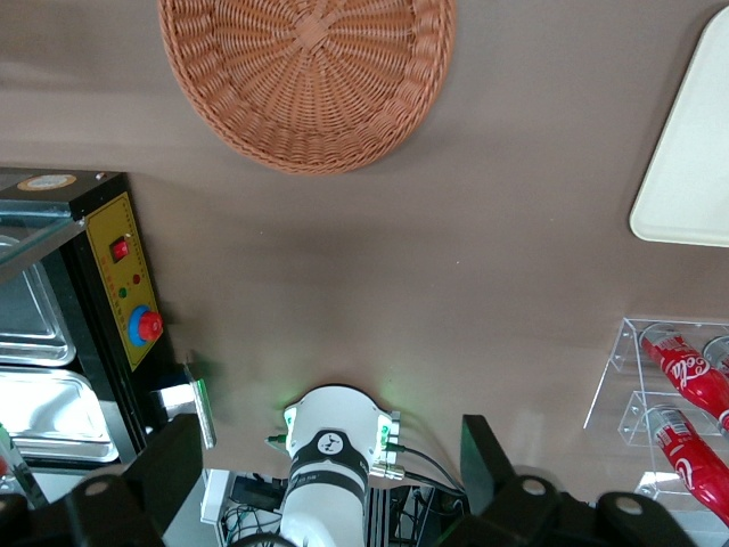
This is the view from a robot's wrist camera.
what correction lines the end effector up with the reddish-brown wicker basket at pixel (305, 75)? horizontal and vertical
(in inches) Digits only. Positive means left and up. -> 2.2, 8.8
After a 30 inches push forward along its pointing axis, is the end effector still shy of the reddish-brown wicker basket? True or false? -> False
